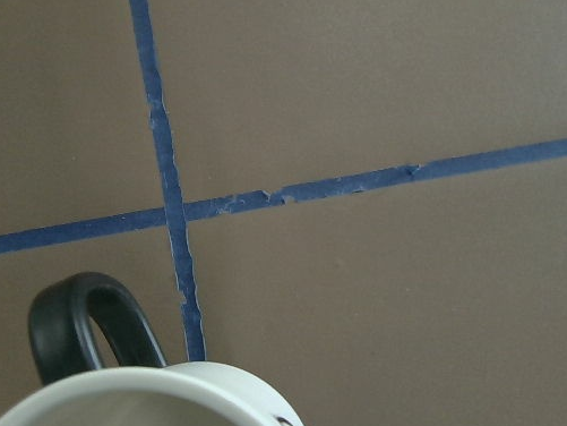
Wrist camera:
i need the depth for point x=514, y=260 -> 0.277 m
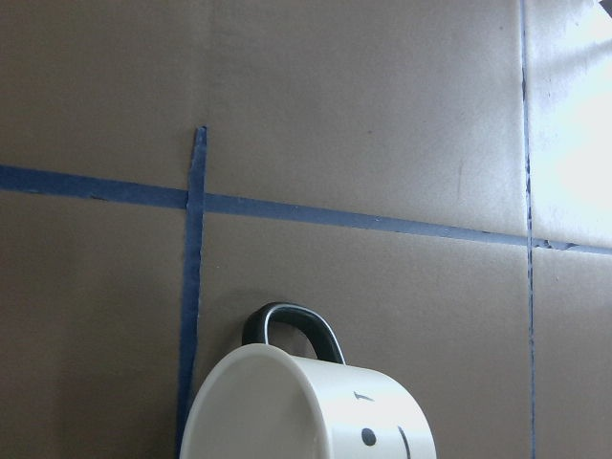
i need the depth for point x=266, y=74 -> 0.262 m
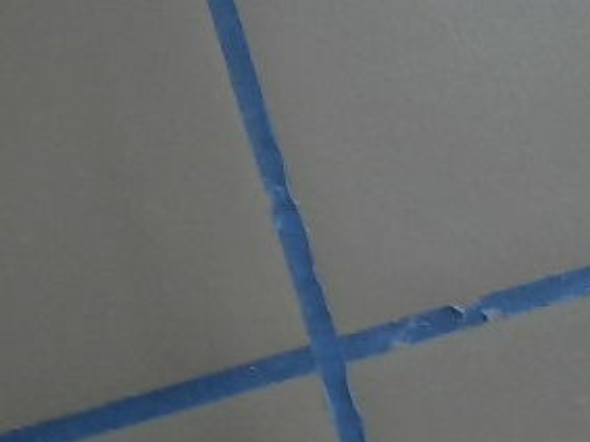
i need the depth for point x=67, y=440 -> 0.339 m
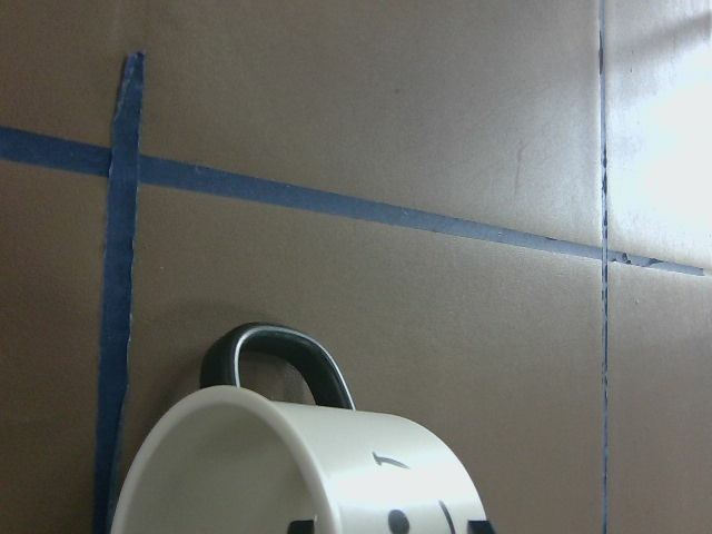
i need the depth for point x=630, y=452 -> 0.471 m
